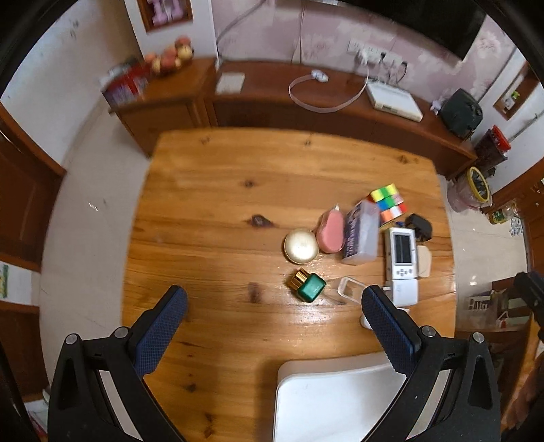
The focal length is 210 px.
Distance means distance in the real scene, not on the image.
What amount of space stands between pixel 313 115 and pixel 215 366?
3.283ft

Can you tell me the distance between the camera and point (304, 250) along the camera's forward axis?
0.29 meters

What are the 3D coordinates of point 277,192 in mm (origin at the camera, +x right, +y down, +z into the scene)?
(8, -57, 340)

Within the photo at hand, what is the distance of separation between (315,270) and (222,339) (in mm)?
172

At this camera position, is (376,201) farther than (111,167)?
No

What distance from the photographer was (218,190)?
0.34 metres

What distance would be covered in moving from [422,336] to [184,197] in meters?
0.35

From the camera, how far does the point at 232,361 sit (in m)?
0.26

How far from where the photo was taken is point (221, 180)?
1.123ft

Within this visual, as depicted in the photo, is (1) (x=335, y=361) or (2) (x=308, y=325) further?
(2) (x=308, y=325)

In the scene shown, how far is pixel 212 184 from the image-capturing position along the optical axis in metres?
0.34

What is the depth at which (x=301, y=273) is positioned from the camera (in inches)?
10.68

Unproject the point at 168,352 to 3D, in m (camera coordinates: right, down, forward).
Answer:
(-0.162, 0.193, 0.252)

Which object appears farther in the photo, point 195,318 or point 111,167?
point 111,167

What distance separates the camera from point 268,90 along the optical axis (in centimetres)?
81.6

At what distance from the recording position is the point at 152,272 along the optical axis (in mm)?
290

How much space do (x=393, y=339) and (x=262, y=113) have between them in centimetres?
102.6

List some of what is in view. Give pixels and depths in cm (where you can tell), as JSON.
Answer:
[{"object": "wooden table", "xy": [211, 211], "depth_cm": 32.5}, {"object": "clear rectangular box", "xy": [361, 233]}, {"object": "round cream compact", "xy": [301, 245], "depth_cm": 29.4}, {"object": "pink oval case", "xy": [330, 231], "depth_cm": 30.3}, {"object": "small clear cup", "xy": [349, 290]}, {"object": "gold cap", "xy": [301, 277], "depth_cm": 26.8}]
